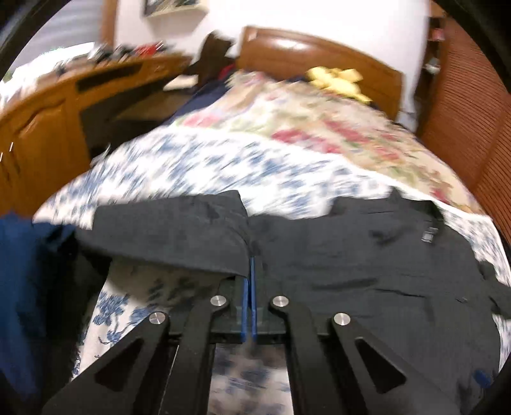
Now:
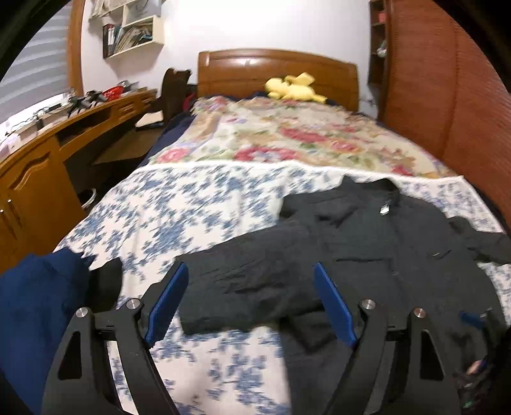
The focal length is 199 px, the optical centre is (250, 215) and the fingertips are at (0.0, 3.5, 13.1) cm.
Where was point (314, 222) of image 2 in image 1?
[365, 236]
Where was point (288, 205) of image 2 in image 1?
[339, 210]
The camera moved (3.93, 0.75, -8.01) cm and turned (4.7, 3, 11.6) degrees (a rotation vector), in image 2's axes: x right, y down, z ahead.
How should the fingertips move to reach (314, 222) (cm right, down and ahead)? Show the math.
In image 1: (365, 236)
Lens distortion: too large to triangulate
Estimated depth ≈ 30.7 cm
Right of the camera ≈ 10.3 cm
Down from the camera ≈ 1.1 cm
From the fingertips = (right, down, depth) - fingertips = (10.3, 1.1, 30.7) - (0.0, 3.5, 13.1) = (10.3, -2.4, 17.6) cm
If I closed now, would that point be between the fingertips? no
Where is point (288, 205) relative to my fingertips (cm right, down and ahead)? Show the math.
In image 1: (339, 210)
Lens distortion: too large to triangulate
Estimated depth ≈ 34.6 cm
Right of the camera ≈ 6.8 cm
Down from the camera ≈ -1.8 cm
From the fingertips = (right, down, depth) - fingertips = (6.8, -1.8, 34.6) - (0.0, 3.5, 13.1) = (6.8, -5.3, 21.5) cm
If I closed now, would that point be between the fingertips? no
